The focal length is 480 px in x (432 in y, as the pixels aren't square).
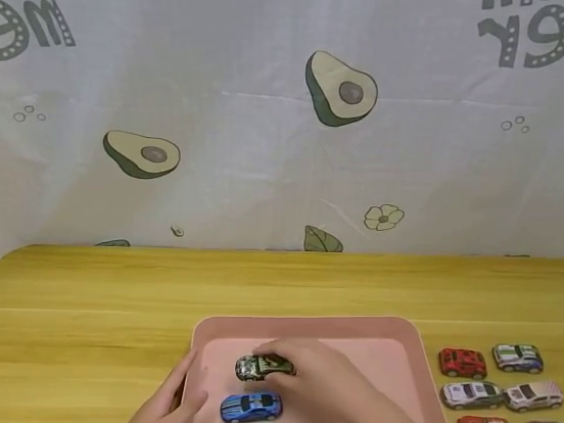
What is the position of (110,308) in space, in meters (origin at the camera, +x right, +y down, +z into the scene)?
(-0.226, 0.142, 0.624)

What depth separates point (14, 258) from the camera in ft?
2.273

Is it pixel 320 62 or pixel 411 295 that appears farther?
pixel 411 295

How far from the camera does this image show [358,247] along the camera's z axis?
2.403ft

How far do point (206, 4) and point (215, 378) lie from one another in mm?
458

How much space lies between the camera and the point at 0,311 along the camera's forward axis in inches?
24.56

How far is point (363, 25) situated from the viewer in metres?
0.521

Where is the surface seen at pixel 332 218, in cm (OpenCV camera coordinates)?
(7.5, 1.2, 70.3)

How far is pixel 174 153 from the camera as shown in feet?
2.113

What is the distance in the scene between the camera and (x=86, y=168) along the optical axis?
0.631m

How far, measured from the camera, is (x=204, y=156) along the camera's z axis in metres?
0.644

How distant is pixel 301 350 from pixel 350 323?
5.44 inches

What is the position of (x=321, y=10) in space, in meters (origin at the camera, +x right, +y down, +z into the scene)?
(0.042, -0.239, 0.515)

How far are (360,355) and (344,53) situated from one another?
0.387 m

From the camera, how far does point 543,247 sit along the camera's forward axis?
714mm

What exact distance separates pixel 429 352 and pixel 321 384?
0.629ft

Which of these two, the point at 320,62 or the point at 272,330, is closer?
the point at 320,62

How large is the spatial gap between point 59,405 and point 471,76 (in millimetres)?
618

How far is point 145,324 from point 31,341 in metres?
0.138

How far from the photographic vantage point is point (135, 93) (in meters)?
0.565
